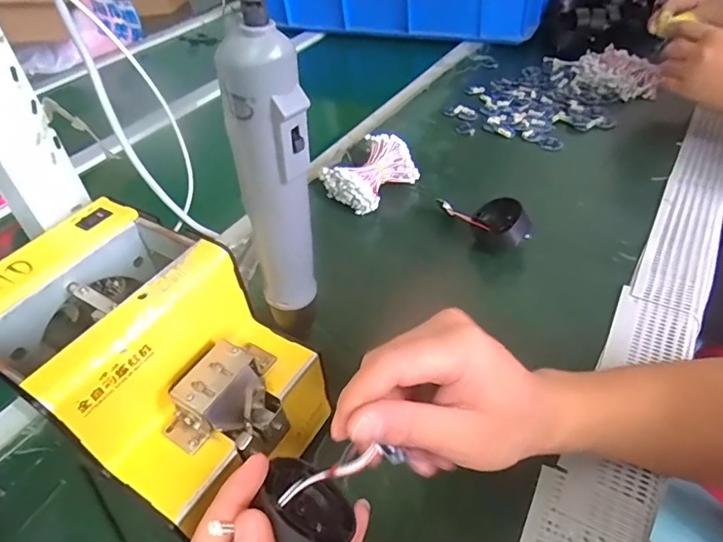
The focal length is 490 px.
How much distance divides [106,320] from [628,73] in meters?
0.788

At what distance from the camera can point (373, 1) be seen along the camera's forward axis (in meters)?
0.939

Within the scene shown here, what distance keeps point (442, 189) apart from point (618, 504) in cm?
39.0

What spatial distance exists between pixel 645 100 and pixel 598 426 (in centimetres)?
63.0

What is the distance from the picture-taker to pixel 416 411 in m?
0.231

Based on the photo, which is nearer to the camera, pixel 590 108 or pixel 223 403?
pixel 223 403

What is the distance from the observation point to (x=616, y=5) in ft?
2.865

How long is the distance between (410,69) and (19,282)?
2.878ft

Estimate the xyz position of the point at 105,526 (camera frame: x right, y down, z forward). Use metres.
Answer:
(-0.167, 0.167, 0.322)

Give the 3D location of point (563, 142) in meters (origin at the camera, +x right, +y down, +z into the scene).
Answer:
(0.261, -0.165, 0.638)

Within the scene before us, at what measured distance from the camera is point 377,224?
1.816ft

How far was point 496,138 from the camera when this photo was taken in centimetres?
66.7

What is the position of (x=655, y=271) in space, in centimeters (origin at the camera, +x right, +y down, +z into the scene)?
(26.9, 0.0, 45.3)

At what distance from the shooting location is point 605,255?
0.486m

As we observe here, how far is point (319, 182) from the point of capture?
0.567m

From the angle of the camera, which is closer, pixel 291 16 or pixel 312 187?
pixel 312 187

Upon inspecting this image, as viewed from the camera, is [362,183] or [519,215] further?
[362,183]

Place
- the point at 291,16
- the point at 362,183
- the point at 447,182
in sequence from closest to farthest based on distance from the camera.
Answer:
the point at 362,183
the point at 447,182
the point at 291,16

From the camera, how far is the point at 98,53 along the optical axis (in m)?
1.098

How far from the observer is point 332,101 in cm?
111.7

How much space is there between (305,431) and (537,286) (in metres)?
0.286

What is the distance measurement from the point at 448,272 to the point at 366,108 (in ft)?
2.257

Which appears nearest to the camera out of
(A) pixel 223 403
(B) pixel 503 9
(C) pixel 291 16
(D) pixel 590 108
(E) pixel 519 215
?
(A) pixel 223 403
